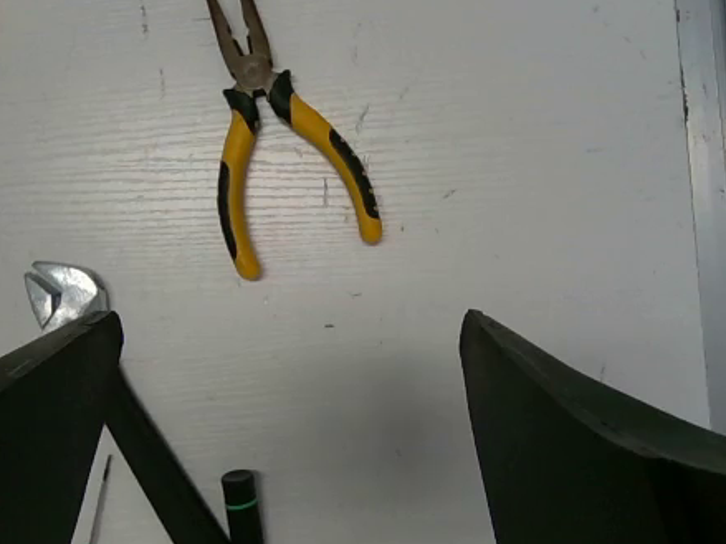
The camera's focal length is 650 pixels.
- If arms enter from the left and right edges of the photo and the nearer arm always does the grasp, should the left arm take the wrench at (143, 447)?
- Yes.
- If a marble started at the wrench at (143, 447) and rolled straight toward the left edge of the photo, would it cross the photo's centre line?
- No.
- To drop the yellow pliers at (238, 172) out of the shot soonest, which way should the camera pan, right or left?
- Right.
